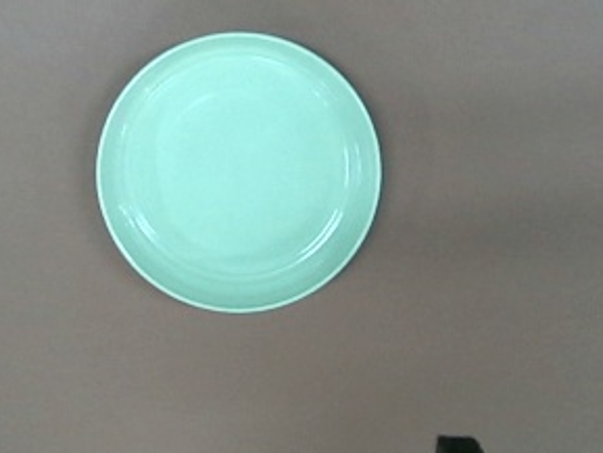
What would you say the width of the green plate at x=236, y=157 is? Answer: 19.9 centimetres
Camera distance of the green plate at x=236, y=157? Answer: 58.8 centimetres
